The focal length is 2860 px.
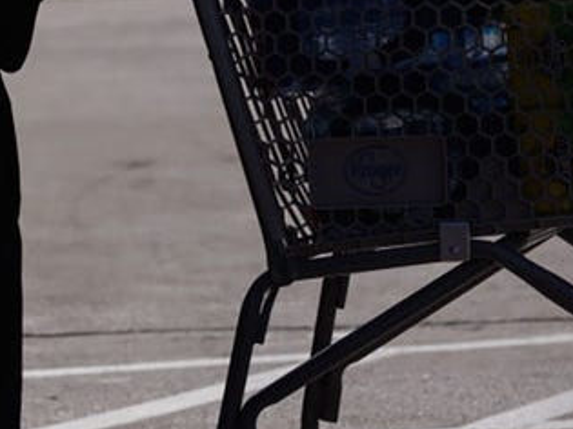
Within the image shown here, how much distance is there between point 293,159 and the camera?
15.0 ft

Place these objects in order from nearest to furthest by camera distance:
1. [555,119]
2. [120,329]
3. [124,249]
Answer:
[555,119], [120,329], [124,249]

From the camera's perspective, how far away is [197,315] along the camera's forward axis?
8460mm

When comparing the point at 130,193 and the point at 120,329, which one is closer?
the point at 120,329

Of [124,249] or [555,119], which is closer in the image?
[555,119]

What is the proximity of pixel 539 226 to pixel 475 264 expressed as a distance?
20 cm

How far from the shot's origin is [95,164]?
12200mm

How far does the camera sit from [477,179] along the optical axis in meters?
4.52

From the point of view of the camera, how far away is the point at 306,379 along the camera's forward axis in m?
4.71

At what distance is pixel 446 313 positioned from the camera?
8.37 metres

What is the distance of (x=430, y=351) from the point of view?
25.4ft

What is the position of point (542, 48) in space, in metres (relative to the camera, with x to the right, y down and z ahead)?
(0.40, -0.26, 4.45)

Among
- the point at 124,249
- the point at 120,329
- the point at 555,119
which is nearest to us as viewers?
the point at 555,119

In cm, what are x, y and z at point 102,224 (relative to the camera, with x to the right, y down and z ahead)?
(-67, 4, 1039)

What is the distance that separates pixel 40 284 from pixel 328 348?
4321 mm

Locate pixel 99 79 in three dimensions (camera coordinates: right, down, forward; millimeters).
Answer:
(-1052, -761, 16057)

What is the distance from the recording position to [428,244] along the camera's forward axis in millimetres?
4587

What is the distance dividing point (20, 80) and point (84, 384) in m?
8.66

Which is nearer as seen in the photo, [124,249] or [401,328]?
[401,328]

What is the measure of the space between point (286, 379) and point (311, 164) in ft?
1.30

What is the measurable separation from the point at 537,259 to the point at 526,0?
4.98m

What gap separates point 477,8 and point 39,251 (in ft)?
18.0

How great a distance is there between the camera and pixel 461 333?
8.05 m
